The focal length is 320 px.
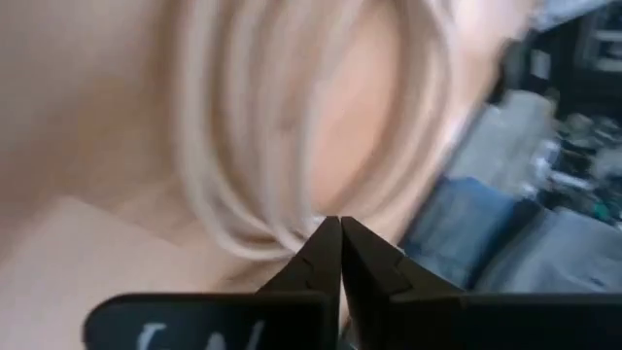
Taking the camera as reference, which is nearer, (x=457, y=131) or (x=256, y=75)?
(x=256, y=75)

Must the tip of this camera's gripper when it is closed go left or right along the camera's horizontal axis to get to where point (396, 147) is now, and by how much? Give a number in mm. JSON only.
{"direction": "right", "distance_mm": 41}

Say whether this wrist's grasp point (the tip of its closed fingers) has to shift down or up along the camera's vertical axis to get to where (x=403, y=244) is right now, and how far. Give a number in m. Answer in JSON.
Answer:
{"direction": "down", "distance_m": 0.035}

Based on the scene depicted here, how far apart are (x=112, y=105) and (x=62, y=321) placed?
6.7cm

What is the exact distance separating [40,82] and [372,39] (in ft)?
0.416

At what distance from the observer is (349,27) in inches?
5.33

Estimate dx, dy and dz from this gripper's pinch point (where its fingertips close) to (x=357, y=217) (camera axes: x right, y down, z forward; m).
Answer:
(0.016, 0.004, 0.076)

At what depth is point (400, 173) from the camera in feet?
0.704

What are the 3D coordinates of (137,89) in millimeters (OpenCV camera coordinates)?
(-49, -25, 87)

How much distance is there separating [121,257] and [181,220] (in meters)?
0.021

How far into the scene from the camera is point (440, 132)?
23.6cm

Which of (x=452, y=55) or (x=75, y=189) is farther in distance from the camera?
(x=452, y=55)

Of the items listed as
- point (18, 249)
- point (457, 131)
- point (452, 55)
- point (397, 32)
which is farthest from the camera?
point (457, 131)

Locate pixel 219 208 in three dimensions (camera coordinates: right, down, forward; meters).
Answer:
(-0.036, 0.012, 0.120)

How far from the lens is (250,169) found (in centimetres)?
12.4

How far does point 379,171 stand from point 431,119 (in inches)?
2.47

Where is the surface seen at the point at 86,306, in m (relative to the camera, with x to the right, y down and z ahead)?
(-0.071, 0.040, 0.097)

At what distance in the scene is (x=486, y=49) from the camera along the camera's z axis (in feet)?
0.809

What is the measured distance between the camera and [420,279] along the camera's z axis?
0.208 feet

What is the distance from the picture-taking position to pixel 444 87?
0.217 m

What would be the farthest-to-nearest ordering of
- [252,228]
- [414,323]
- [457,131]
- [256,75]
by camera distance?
[457,131], [252,228], [256,75], [414,323]

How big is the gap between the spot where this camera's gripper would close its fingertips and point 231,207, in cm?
4.5

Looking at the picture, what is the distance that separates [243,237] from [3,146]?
0.081 metres

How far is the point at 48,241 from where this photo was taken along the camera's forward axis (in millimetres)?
85

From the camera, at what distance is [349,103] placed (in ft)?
0.500

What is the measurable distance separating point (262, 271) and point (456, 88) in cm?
19.0

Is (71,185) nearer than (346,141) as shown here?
Yes
